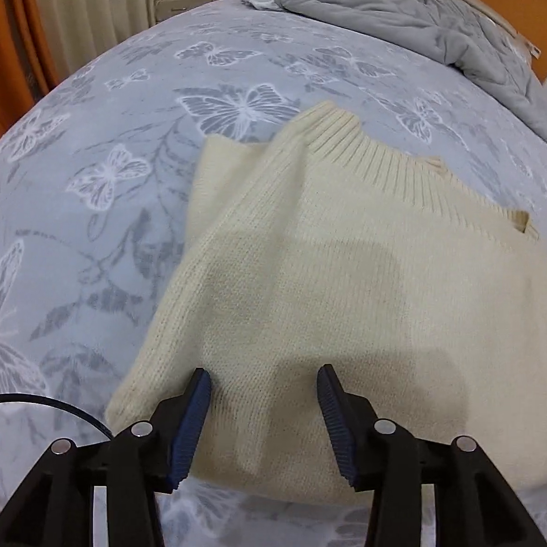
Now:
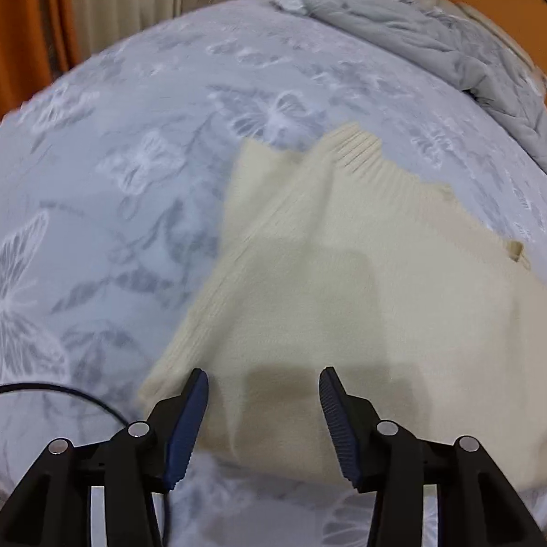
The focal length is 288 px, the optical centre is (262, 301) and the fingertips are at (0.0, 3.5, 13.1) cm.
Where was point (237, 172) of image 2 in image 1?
[201, 172]
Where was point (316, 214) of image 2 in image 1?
[285, 204]
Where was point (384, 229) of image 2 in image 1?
[370, 213]
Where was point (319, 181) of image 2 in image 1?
[287, 168]
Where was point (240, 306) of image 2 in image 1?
[207, 310]
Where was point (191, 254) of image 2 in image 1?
[160, 265]
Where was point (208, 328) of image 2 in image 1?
[173, 338]
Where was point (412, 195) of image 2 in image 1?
[399, 172]
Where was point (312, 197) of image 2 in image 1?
[279, 185]
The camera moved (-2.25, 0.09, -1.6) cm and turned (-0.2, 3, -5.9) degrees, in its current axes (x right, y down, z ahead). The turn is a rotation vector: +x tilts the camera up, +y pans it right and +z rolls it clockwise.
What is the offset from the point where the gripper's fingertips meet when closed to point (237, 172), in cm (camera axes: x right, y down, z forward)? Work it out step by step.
Same point in image 1: (201, 172)
Lens distortion: large, but it mostly cancels out here
Corrected for the turn = (201, 172) rotated by (0.2, -3, 5.9) degrees = (199, 163)
Shift in x = 199 - 237 = -38 px
Pixels from centre = 199 - 262 = -63 px
Depth = (focal length * move right - pixels from centre * move ahead) / shift = (288 * (-2.25) - (-63) * (-1.6)) / (-38) = (-648 - 100.8) / (-38) = -748.8 / (-38) = 19.7 cm
Right of the camera: about -1.8 cm
Down from the camera: about -9.5 cm
Offset = (right, down, depth) - fingertips = (-1.8, -9.5, 19.7) - (0.0, 3.5, 13.1) = (-1.8, -13.0, 6.6) cm
Between the fingers? no
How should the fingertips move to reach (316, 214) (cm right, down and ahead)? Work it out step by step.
Same point in image 1: (285, 204)
Lens distortion: small
Corrected for the turn = (285, 204) rotated by (0.2, -3, 5.9) degrees = (280, 205)
Shift in x = 280 - 316 = -36 px
Pixels from centre = 280 - 262 = 18 px
Depth = (focal length * move right - pixels from centre * move ahead) / shift = (288 * (-2.25) - 18 * (-1.6)) / (-36) = (-648 - (-28.8)) / (-36) = -619.2 / (-36) = 17.2 cm
Right of the camera: about 3.4 cm
Down from the camera: about -5.4 cm
Offset = (right, down, depth) - fingertips = (3.4, -5.4, 17.2) - (0.0, 3.5, 13.1) = (3.4, -8.9, 4.1) cm
Between the fingers? no
